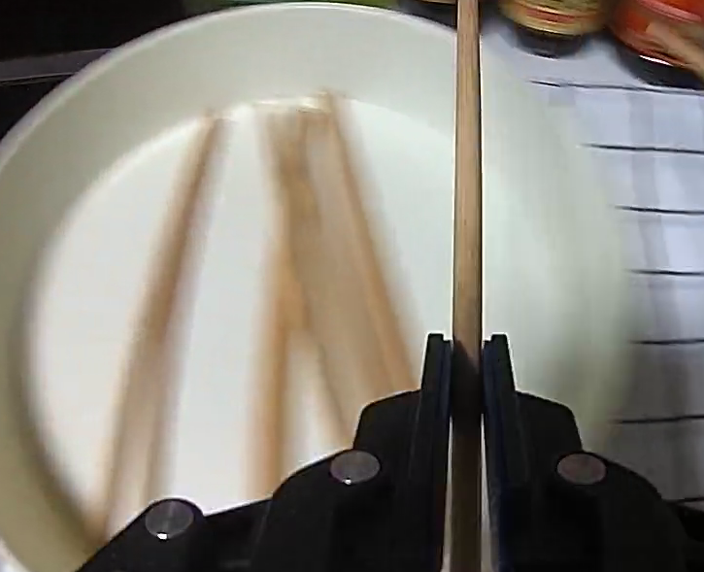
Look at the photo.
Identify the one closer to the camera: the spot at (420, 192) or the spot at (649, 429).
spot at (649, 429)
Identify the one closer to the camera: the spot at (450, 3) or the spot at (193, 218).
spot at (193, 218)
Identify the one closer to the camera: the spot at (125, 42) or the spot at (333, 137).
spot at (333, 137)
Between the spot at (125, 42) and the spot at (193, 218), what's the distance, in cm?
19.1
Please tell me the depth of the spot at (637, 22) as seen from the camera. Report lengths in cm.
30.5
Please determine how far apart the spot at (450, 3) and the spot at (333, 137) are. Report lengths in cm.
12.6
